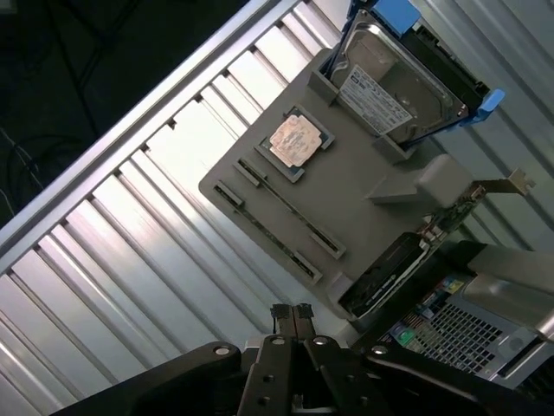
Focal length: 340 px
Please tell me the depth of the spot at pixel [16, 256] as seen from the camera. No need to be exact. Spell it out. fourteen inches
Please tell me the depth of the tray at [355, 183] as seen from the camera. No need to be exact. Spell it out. fourteen inches
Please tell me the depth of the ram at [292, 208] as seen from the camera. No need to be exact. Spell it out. fourteen inches
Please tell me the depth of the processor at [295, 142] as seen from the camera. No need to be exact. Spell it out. fourteen inches
